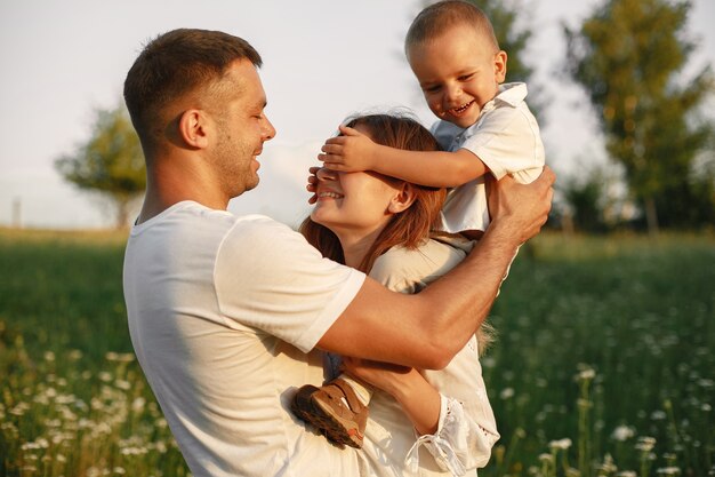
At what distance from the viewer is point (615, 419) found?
6.09 m

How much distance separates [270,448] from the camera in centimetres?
237

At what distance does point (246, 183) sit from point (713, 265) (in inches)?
477

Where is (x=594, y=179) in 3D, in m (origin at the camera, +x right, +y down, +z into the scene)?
(9.60, -2.41, 33.56)

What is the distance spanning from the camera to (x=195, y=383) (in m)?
2.39

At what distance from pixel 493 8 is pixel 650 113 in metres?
10.8

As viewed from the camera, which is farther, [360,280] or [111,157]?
[111,157]

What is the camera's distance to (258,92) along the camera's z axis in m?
2.75

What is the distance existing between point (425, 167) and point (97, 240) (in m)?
21.5

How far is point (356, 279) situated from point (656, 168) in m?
32.0

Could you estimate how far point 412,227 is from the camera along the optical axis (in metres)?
2.74

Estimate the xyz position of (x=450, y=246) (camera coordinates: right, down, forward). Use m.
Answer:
(0.31, 0.03, 2.76)

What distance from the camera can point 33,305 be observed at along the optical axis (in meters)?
10.7

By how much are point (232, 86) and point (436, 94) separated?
35.1 inches

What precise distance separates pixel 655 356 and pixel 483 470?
125 inches

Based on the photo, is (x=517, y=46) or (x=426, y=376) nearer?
(x=426, y=376)

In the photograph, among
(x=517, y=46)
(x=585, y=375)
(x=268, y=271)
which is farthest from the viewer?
(x=517, y=46)

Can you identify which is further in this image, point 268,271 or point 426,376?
point 426,376

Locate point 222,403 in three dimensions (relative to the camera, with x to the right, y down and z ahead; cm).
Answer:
(-39, 47, 238)

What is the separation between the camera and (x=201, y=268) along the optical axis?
2.26m

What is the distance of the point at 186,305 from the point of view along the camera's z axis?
230 centimetres

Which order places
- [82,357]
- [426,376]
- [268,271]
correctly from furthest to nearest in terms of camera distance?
[82,357] > [426,376] > [268,271]

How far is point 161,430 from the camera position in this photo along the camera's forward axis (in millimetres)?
5117
